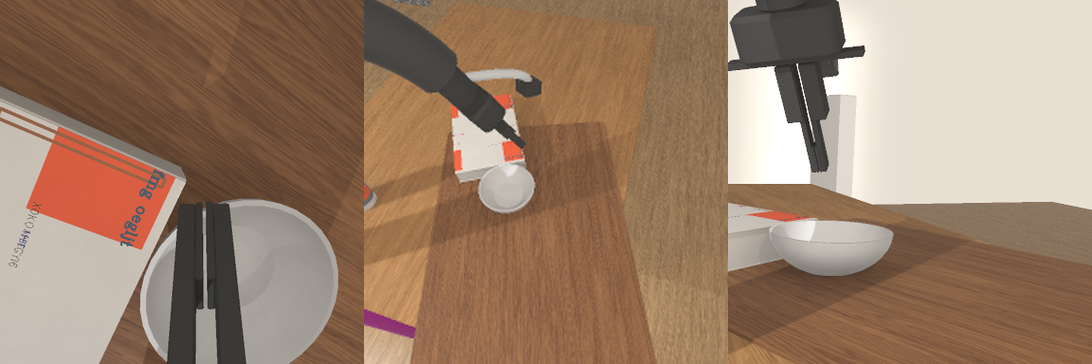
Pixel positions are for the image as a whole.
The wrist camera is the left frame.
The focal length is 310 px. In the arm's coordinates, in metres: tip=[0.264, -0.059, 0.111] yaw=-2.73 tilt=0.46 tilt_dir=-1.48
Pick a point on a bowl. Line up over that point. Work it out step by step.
Bowl: pixel (267, 281)
Going straight down, the gripper lands at: (181, 167)
Offset right in the picture ≈ 0.055 m
Offset up in the picture ≈ -0.080 m
Picture right, in the arm's axes = (cos(yaw), sin(yaw)) = (cos(-2.73), sin(-2.73)) = (-0.916, -0.400)
Picture up, in the arm's axes = (-sin(yaw), cos(yaw)) = (0.400, -0.916)
Move = offset right × picture right + offset up × picture up = 0.055 × (-0.916, -0.400) + (-0.080) × (0.400, -0.916) = (-0.082, 0.051) m
New position = tip + move = (0.264, -0.059) + (-0.082, 0.051) = (0.182, -0.008) m
Length of the move = √((-0.082)² + 0.051²) = 0.097 m
Already lined up (within 0.02 m)? 0.097 ≥ 0.02, so no
